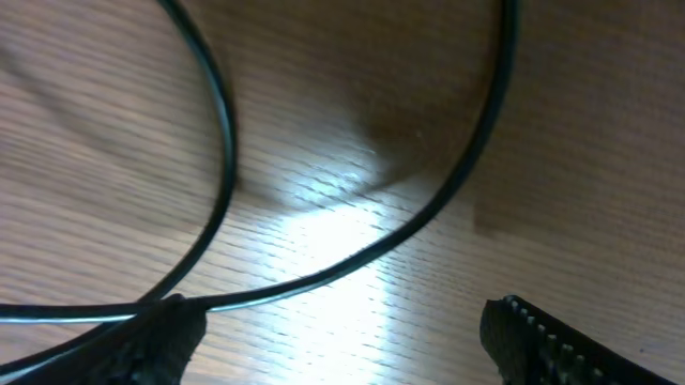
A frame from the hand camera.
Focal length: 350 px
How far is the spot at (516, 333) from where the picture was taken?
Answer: approx. 8.2 centimeters
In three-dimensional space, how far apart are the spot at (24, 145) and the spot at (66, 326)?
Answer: approx. 8.4 centimeters
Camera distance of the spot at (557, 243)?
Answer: approx. 12.4 centimeters
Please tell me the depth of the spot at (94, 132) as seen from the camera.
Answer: approx. 11.7 centimeters
